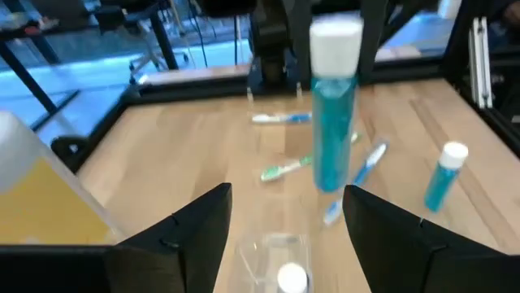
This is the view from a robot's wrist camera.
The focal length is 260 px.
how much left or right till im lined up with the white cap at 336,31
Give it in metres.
Around 0.021m right.
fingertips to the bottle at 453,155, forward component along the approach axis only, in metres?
Close to 0.160m.
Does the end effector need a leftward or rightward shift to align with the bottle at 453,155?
Right, I think.
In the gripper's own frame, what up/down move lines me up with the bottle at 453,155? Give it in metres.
The gripper should go 0.044m down.
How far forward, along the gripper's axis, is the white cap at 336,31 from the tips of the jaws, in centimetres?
Roughly 2.3cm ahead of the tips.
